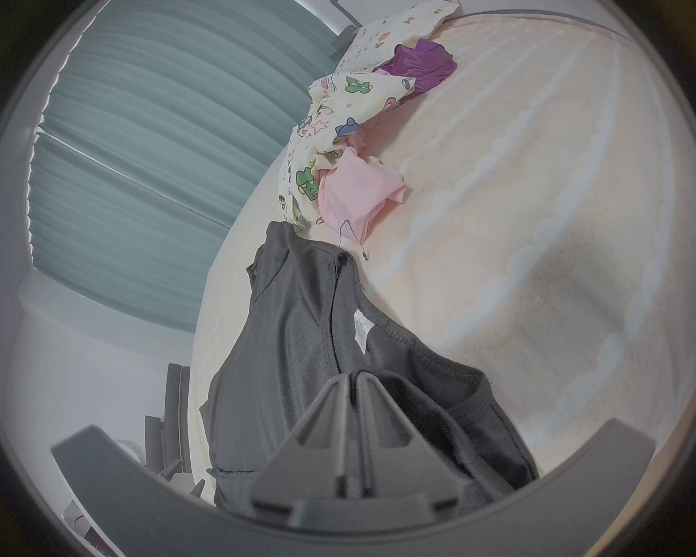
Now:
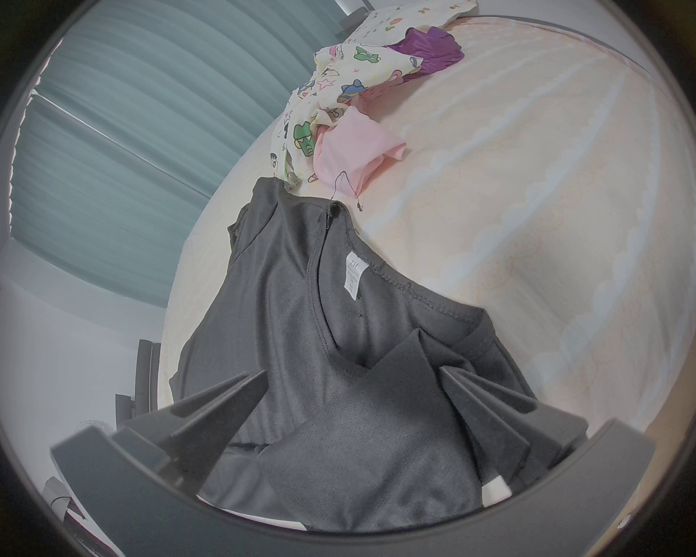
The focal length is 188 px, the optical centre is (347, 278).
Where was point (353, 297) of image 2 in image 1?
[363, 351]
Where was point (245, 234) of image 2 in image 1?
[263, 276]
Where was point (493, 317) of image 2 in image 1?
[493, 379]
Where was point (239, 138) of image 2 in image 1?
[247, 166]
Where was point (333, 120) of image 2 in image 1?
[332, 162]
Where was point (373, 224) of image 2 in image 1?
[379, 275]
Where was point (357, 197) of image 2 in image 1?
[362, 245]
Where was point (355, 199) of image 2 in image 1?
[360, 248]
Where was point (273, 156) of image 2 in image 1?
[281, 198]
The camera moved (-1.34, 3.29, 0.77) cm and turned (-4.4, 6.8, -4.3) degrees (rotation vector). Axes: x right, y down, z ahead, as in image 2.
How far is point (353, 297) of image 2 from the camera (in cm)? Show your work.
Same point in image 1: (363, 351)
Lens distortion: small
Without the rotation = (363, 351) rotated by (4.4, -6.8, 4.3) degrees = (336, 335)
Parallax in y = 335 - 297 = 38 px
Pixels from centre = 335 - 278 = 57 px
Depth = (focal length × move down - pixels from centre × move ahead) / parallax = (188 × 3.29 - 57 × 0.77) / 38 = (618.52 - 43.89) / 38 = 574.63 / 38 = 15.1 cm
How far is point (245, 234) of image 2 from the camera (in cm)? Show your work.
Same point in image 1: (263, 276)
Lens distortion: too large to triangulate
Estimated depth ≈ 27.4 cm
